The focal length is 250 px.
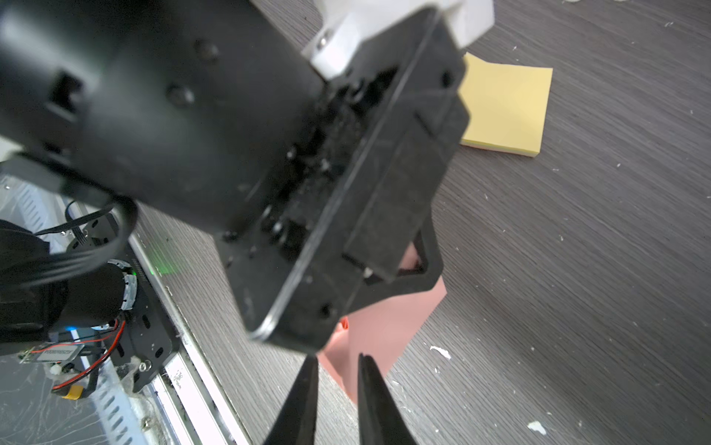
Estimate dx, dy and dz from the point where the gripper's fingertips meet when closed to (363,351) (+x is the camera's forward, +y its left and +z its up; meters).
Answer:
(0.016, -0.009, -0.002)

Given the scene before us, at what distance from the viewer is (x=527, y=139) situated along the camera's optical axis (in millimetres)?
205

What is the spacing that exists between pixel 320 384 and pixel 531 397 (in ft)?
0.532

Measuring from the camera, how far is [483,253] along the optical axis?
20.5 centimetres

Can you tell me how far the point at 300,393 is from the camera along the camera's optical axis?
0.241ft

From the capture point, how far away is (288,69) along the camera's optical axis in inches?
2.28

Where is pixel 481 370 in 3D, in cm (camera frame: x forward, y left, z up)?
(19.2, -10.8, -10.5)

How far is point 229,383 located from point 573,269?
0.308 metres

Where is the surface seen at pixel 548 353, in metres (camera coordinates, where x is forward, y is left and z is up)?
(0.183, -0.152, -0.088)

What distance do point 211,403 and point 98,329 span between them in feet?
0.484

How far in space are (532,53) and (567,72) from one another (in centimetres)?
3.3

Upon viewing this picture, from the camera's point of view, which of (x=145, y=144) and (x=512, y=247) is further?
(x=512, y=247)

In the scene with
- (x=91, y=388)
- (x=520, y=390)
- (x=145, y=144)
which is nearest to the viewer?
(x=145, y=144)

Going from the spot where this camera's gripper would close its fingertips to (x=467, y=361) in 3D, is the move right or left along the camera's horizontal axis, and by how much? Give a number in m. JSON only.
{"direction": "right", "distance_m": 0.098}

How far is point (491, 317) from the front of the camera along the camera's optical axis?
19.6 centimetres

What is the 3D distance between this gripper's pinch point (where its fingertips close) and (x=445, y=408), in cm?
15.0

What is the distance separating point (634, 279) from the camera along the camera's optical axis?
0.179 metres

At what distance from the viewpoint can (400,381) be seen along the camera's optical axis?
0.204 meters

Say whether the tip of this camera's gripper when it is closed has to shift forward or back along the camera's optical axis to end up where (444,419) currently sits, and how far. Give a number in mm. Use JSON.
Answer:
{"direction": "forward", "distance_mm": 96}

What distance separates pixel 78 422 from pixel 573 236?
0.504m

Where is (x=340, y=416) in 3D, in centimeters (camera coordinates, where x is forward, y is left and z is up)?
(21.0, 0.1, -15.0)

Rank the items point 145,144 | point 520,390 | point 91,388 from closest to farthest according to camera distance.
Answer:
1. point 145,144
2. point 520,390
3. point 91,388

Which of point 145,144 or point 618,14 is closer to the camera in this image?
point 145,144

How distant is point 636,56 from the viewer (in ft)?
0.675

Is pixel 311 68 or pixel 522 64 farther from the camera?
pixel 522 64

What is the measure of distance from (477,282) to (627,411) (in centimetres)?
11.5

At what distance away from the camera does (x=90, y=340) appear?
26.3cm
